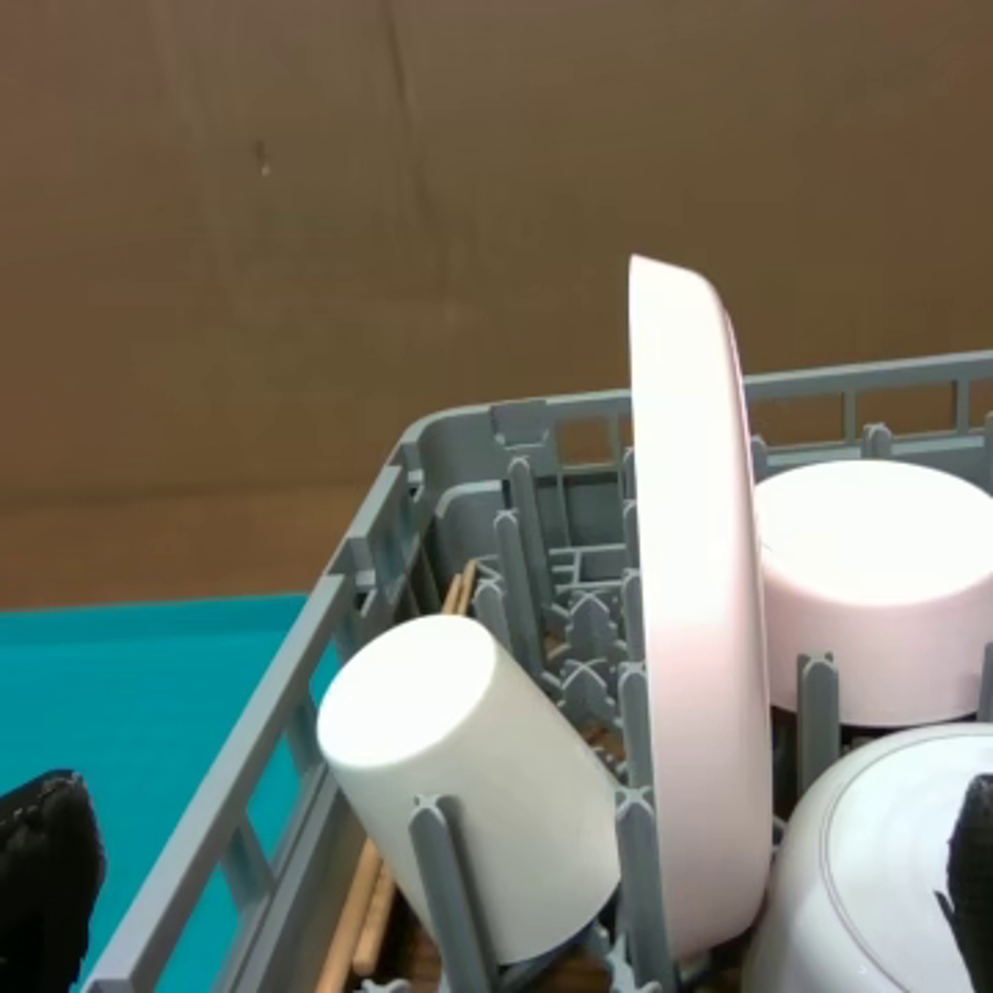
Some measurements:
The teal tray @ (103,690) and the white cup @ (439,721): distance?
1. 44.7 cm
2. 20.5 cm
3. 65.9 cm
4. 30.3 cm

4

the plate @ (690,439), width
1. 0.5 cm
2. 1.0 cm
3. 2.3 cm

3

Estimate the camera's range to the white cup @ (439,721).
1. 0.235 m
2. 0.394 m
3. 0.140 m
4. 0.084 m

1

